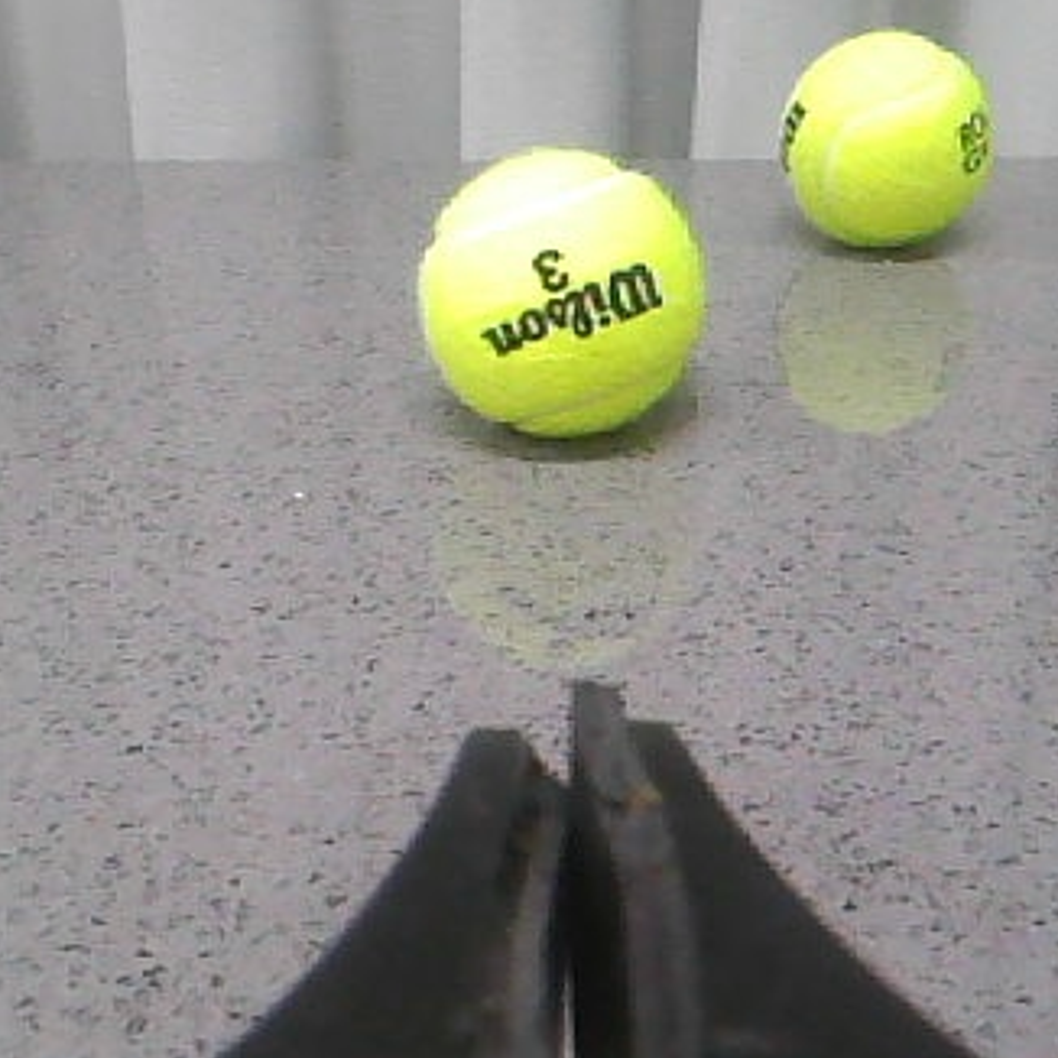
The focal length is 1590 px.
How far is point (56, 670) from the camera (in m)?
0.300
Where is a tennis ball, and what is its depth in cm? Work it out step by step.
Pixel: (887, 121)
Edges: (885, 30), (885, 245)
Apparent span = 245 - 30 = 215 px
True span: about 6.7 cm
Distance from the camera = focal length * true span / apparent span = 1590 * 6.7 / 215 = 49.5 cm
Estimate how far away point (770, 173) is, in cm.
62.7
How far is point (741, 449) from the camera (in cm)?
38.4
